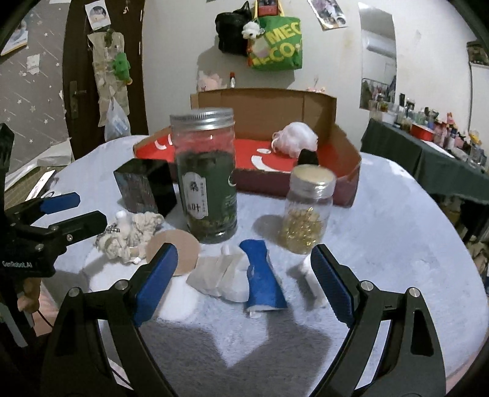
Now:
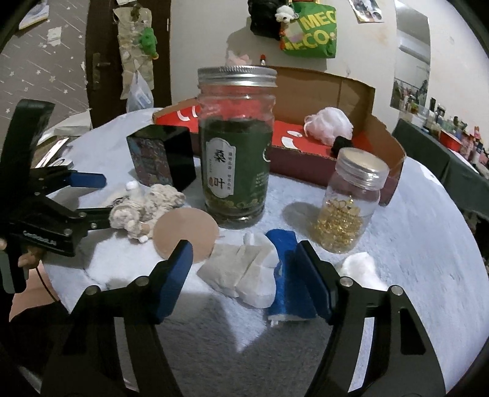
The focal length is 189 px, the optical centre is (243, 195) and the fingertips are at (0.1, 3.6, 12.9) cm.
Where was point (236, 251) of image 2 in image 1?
[215, 261]
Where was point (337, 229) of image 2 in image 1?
[300, 234]
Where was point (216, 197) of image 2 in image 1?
[195, 219]
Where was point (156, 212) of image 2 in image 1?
[142, 236]
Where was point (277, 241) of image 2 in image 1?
[249, 249]
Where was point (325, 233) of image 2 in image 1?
[289, 238]
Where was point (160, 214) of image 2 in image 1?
[147, 237]
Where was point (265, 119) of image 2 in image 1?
[228, 153]
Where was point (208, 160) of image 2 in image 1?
[185, 189]
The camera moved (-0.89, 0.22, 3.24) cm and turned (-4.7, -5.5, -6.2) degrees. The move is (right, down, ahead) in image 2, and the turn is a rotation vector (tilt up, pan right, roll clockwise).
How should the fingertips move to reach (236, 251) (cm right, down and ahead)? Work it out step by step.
In image 1: (215, 261)
Lens distortion: too large to triangulate
Depth ≈ 12.8 cm
Right of the camera = (x - centre x) · depth / focal length = (236 - 243) · 12.8 / 189 = -0.5 cm
Down from the camera = (y - centre y) · depth / focal length = (251 - 195) · 12.8 / 189 = 3.8 cm
Offset = (right, down, depth) - fingertips = (-0.5, 3.8, 12.8) - (0.1, 3.6, 12.9) = (-0.6, 0.2, -0.1) cm
Would closing now pinch that exact spot? yes
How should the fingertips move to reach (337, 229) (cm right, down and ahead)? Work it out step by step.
In image 1: (300, 234)
Lens distortion: too large to triangulate
Depth ≈ 12.9 cm
Right of the camera ≈ 7.2 cm
Down from the camera ≈ 2.6 cm
Offset = (right, down, depth) - fingertips = (7.2, 2.6, 12.9) - (0.1, 3.6, 12.9) = (7.1, -1.0, 0.0) cm
Would closing now pinch that exact spot? no
